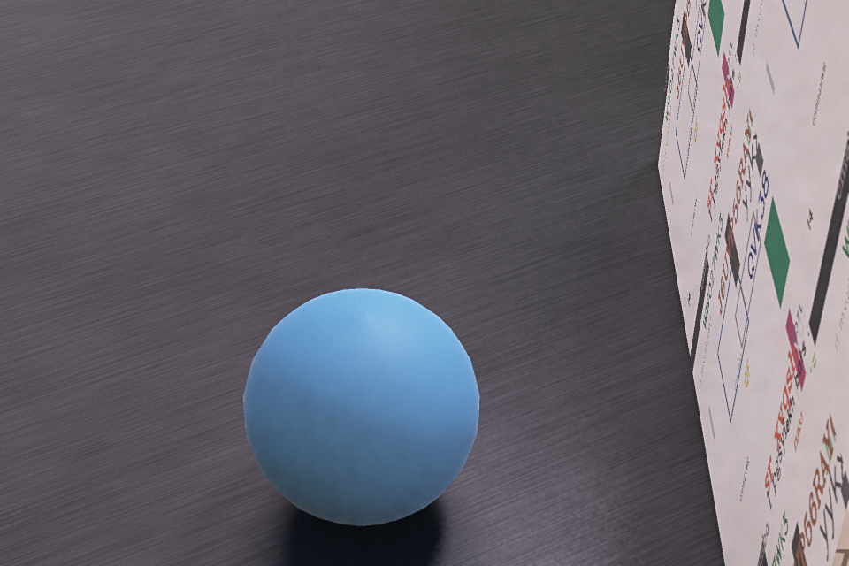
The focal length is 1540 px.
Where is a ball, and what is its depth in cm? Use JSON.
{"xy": [361, 407], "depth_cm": 40.4}
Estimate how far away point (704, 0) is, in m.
0.491
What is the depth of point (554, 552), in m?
0.439
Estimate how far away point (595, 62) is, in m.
0.654
